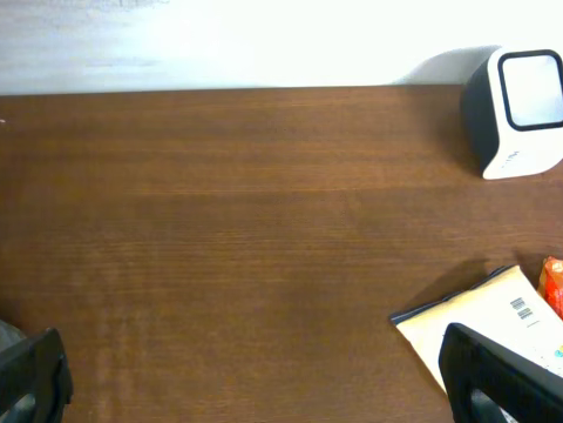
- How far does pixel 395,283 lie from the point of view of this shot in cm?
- 40 centimetres
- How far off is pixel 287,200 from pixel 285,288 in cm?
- 10 centimetres
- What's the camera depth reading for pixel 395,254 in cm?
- 41 centimetres
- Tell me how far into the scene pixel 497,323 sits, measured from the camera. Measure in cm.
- 36 centimetres
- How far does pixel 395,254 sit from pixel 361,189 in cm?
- 8 centimetres
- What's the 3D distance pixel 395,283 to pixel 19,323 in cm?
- 38 centimetres
